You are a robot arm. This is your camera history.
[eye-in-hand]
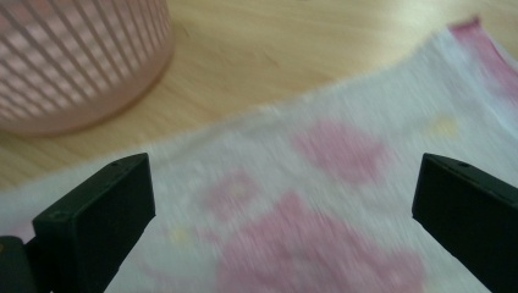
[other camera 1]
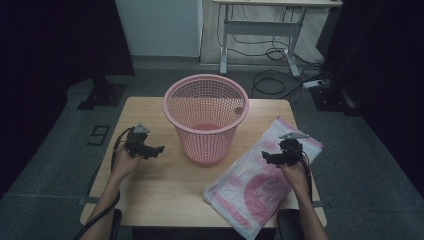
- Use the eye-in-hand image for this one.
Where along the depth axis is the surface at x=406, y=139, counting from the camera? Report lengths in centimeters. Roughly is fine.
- 20 cm.
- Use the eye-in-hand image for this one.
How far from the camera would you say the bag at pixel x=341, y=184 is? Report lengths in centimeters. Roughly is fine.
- 18 cm.
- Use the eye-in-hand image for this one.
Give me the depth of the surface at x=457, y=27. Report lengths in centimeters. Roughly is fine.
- 26 cm.
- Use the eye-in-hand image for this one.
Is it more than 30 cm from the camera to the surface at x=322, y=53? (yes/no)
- No.
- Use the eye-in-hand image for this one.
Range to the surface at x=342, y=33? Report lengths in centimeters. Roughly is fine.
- 26 cm.
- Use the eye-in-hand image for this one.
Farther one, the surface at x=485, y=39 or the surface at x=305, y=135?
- The surface at x=485, y=39.
